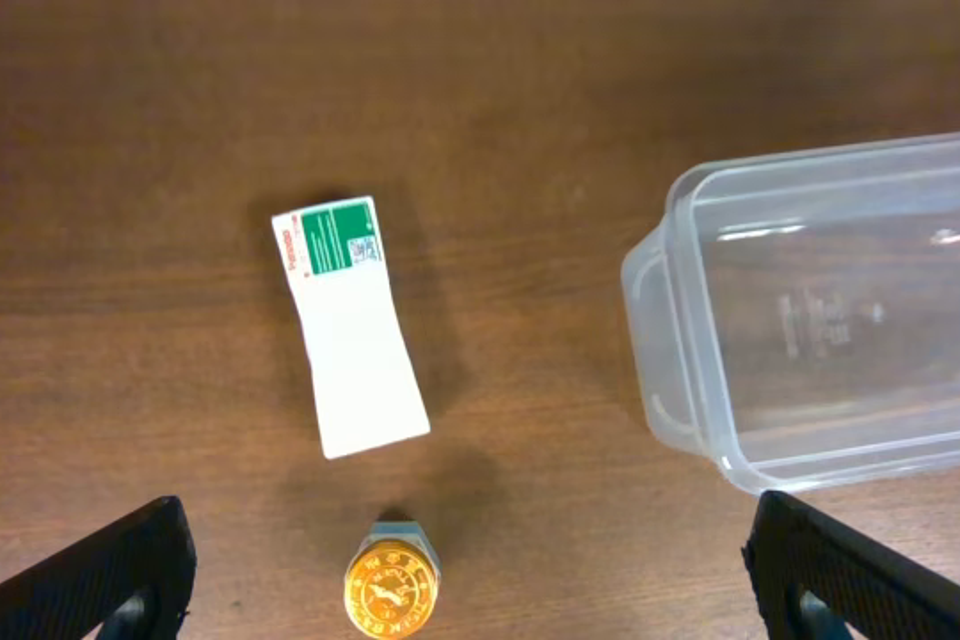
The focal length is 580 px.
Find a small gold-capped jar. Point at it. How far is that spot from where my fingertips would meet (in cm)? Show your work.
Where the fingertips would meet: pixel (471, 526), depth ≈ 9.5 cm
Small gold-capped jar: pixel (390, 587), depth ≈ 23.9 cm
Ahead = object depth − fingertip depth = 23.9 − 9.5 = 14.4 cm
Right of the fingertips ≈ -3.5 cm
Down from the fingertips ≈ 7.7 cm
Total distance = √(ahead² + right² + down²) = √(14.4² + (-3.5)² + 7.7²) = 16.7 cm
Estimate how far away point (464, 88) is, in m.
0.333
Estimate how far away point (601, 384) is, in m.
0.316
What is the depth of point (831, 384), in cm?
32.8
